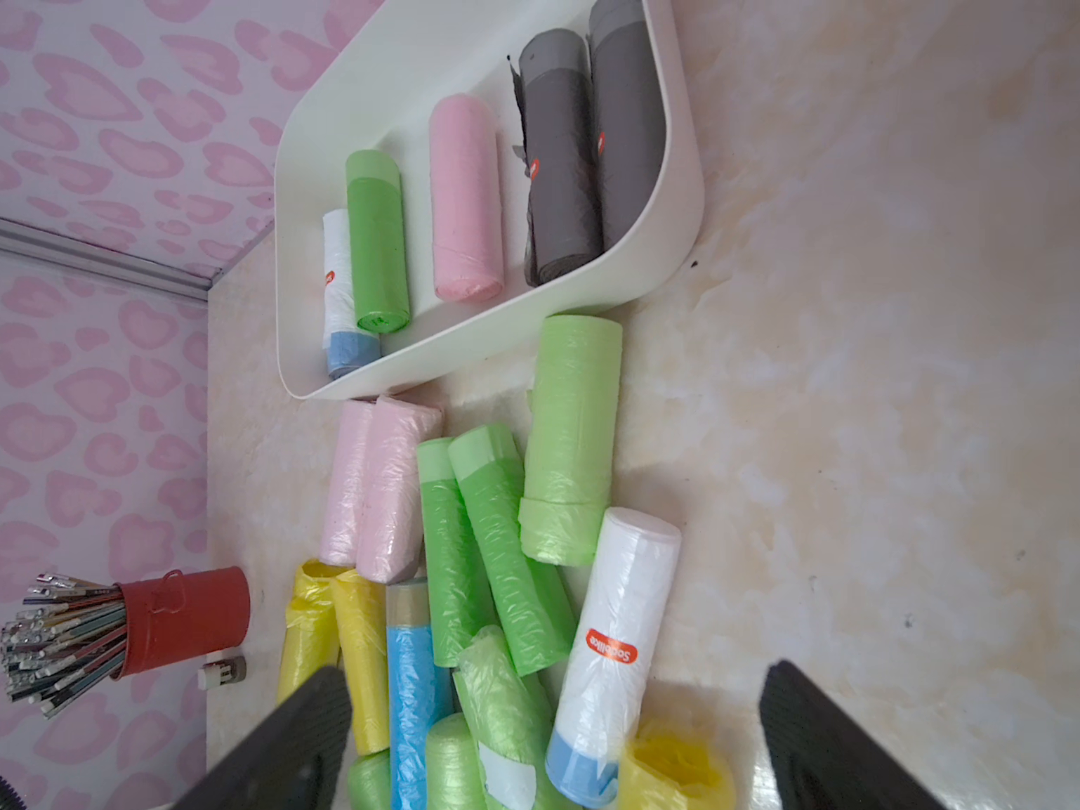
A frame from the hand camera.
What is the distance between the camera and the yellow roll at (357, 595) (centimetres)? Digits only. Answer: 38.4
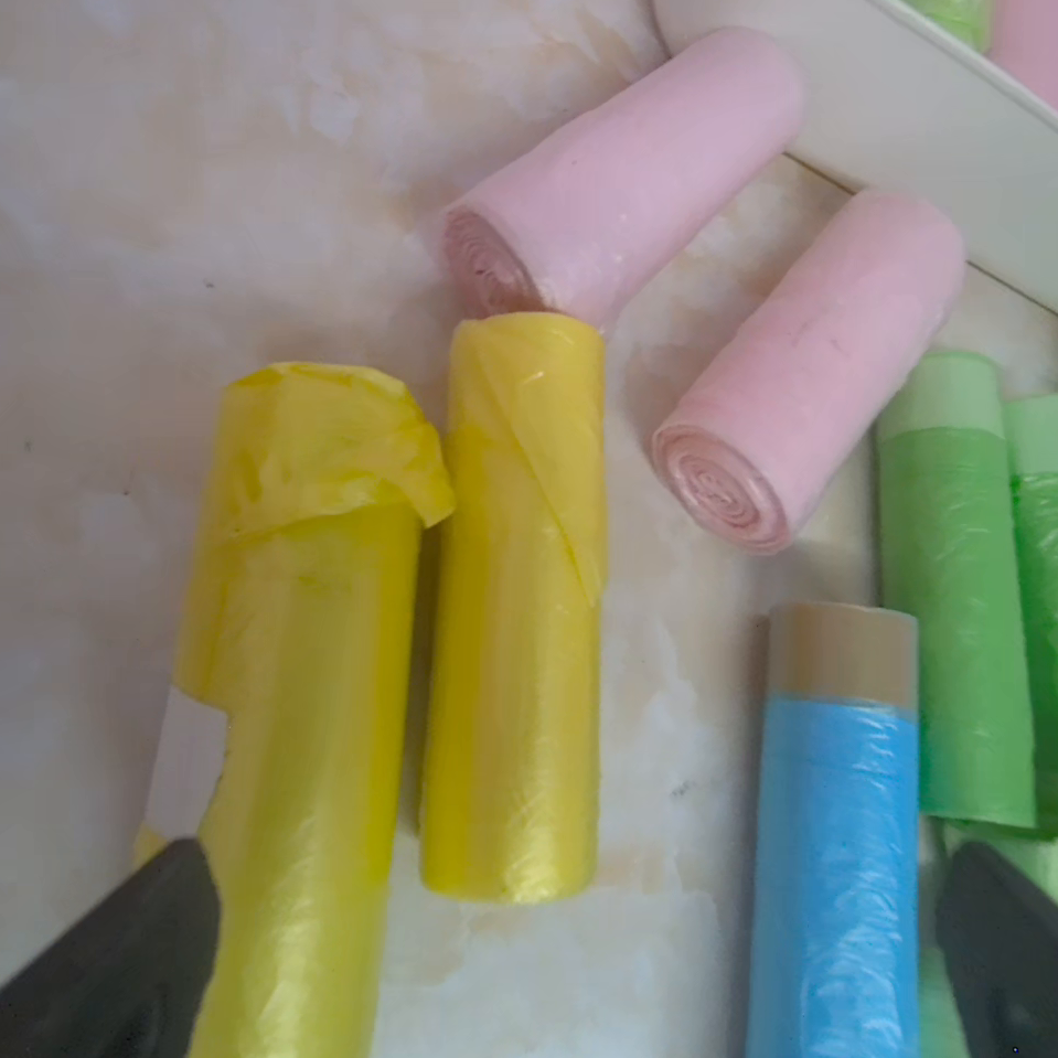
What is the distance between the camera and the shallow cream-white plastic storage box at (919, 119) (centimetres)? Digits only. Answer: 26.2
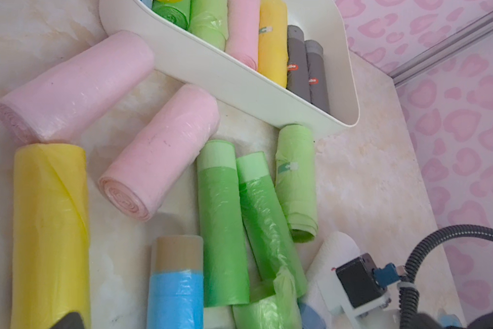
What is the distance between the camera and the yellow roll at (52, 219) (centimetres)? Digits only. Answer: 21.2
